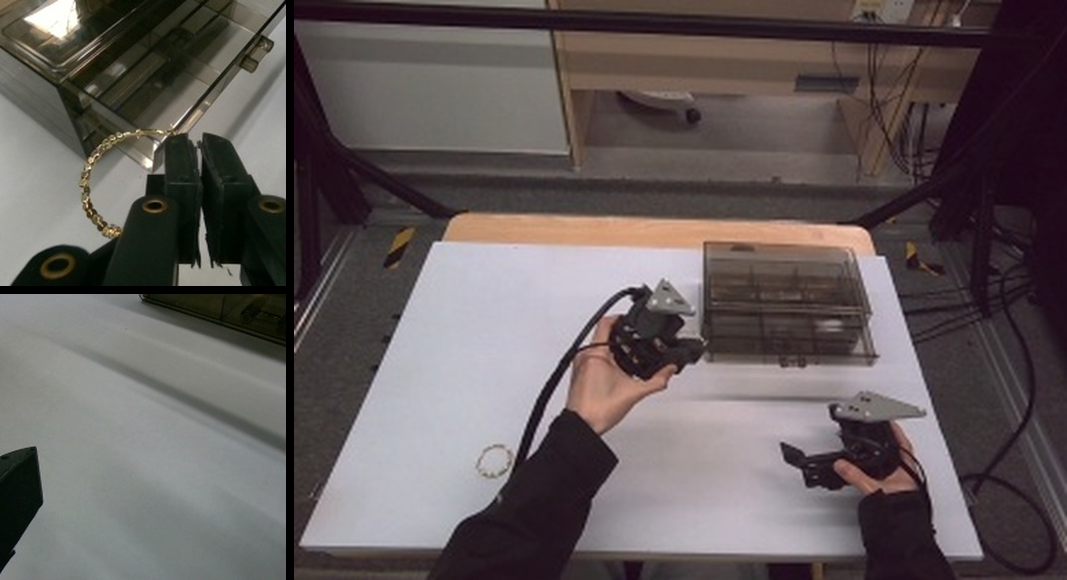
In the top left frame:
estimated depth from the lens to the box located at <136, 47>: 21.7 cm
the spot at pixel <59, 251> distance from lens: 6.3 cm
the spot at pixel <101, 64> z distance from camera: 19.3 cm
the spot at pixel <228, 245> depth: 7.9 cm
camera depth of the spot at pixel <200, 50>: 32.0 cm
